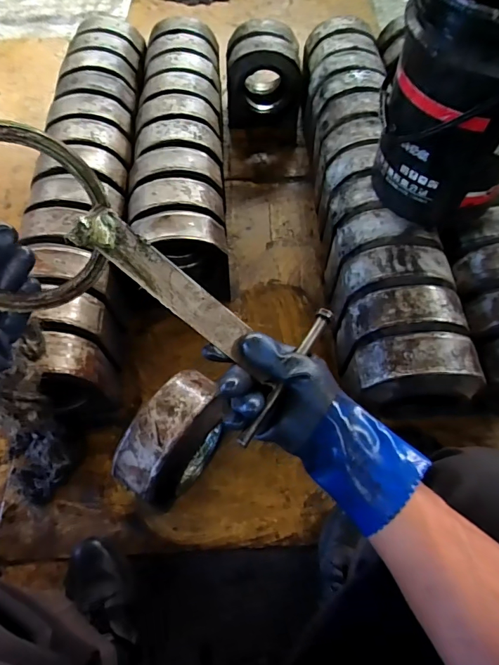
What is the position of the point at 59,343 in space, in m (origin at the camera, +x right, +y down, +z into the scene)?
(-0.340, 0.019, 0.728)

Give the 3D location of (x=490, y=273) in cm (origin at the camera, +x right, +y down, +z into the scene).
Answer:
(48.4, -12.0, 81.9)

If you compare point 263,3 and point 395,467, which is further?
point 263,3

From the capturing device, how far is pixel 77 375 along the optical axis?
730mm

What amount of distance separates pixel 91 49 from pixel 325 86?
700mm

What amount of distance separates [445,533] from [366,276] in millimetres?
561

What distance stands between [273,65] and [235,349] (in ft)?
3.836

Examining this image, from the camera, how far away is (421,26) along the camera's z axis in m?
0.605

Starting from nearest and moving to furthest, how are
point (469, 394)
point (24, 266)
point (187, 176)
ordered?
point (24, 266) < point (469, 394) < point (187, 176)

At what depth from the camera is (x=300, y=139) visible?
1404 millimetres

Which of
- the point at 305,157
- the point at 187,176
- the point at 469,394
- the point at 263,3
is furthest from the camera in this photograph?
the point at 263,3

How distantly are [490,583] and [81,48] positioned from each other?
1.532m

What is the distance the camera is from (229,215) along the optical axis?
120.8 cm

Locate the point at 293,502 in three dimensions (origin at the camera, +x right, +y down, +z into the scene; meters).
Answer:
(0.087, 0.338, 0.807)

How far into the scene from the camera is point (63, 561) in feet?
2.513

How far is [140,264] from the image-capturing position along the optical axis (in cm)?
36.4

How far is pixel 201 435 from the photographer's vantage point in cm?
64.7

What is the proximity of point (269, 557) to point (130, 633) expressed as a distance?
0.260 meters

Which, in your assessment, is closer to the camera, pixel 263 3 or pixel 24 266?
pixel 24 266

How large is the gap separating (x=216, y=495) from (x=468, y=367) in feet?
1.742

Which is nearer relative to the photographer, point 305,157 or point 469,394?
point 469,394

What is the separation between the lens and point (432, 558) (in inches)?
12.74

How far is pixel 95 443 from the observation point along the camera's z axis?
2.815ft
